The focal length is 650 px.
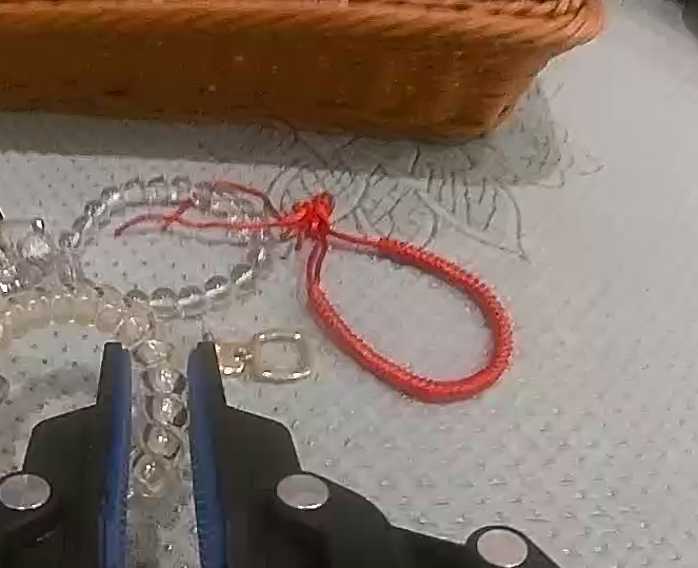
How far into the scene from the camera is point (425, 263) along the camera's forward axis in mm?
184

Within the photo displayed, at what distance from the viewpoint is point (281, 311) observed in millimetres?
171

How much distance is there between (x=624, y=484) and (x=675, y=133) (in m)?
0.183

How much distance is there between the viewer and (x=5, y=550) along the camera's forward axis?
2.50 inches

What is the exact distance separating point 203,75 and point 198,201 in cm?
4.5

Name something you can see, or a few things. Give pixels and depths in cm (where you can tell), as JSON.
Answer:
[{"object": "bedspread", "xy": [691, 370], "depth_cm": 17.3}, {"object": "red cord bracelet", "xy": [417, 305]}, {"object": "wicker basket", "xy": [217, 52], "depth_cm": 19.3}]

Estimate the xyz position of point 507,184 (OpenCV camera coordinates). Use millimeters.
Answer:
(56, -32, 220)

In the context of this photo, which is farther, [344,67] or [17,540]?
[344,67]

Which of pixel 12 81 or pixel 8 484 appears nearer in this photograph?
pixel 8 484

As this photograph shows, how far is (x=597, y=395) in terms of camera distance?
16.3 centimetres

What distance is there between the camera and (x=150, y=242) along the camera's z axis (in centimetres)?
18.6

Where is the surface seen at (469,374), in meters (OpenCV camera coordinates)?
(0.031, 0.023, 0.164)

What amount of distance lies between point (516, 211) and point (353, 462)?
106 mm

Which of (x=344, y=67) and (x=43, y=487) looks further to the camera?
(x=344, y=67)

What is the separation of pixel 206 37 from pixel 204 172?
0.046m

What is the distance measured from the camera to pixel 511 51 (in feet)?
0.587

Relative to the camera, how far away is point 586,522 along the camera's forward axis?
13.9 centimetres

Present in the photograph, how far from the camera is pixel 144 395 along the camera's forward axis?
0.121 m
